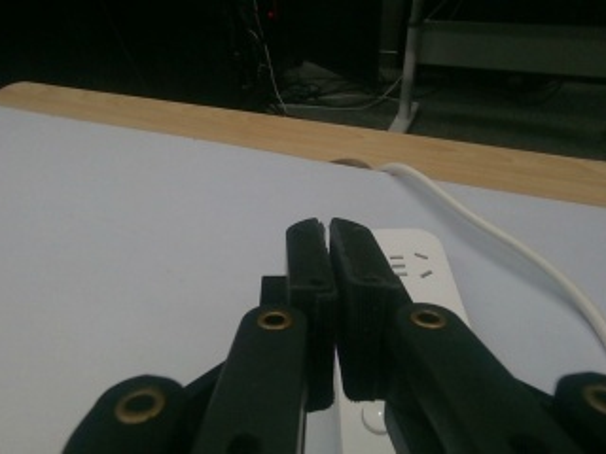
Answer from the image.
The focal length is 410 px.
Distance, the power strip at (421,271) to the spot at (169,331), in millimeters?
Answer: approx 152mm
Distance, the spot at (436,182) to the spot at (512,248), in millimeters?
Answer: approx 91mm
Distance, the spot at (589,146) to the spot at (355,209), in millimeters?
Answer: approx 1555mm
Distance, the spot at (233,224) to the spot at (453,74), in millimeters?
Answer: approx 1911mm
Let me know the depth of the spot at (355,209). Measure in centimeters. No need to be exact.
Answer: 32cm, roughly.
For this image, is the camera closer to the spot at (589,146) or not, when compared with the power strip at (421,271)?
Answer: No
